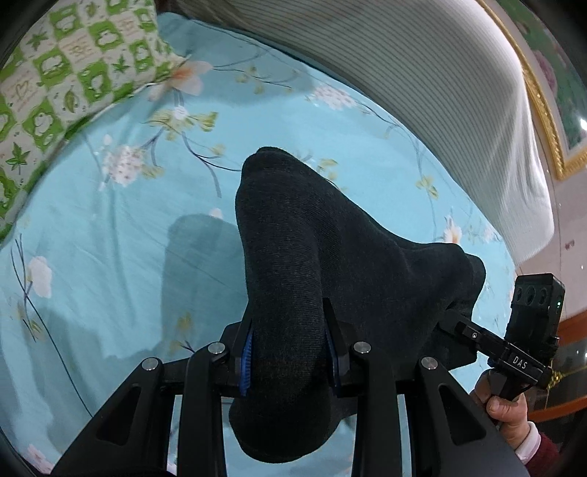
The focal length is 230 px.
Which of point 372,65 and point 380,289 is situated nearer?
point 380,289

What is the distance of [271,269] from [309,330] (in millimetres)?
30

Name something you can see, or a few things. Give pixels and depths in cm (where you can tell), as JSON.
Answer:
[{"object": "floral bedsheet", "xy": [109, 228], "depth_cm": 14.7}, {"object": "green pillow", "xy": [55, 84]}, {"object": "dark pants", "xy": [330, 257], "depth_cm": 11.5}]

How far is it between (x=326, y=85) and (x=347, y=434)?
19.38 inches

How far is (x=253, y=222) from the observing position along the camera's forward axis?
4.16 inches

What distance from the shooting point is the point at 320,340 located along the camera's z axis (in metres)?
0.09

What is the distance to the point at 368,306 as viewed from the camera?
130mm

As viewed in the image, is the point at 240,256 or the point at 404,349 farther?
the point at 240,256

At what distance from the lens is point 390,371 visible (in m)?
0.07

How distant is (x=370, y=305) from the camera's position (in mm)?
131

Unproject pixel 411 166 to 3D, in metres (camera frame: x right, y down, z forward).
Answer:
(0.219, -0.145, 0.348)

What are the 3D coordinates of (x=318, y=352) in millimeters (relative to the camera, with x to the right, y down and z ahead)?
(12, 45, 89)

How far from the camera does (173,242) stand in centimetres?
17.4

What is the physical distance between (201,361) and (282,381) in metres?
0.03

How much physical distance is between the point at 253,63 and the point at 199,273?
0.32 meters

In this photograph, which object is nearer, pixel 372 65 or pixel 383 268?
pixel 383 268

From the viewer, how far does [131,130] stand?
16.9 centimetres

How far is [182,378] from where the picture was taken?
0.210 ft
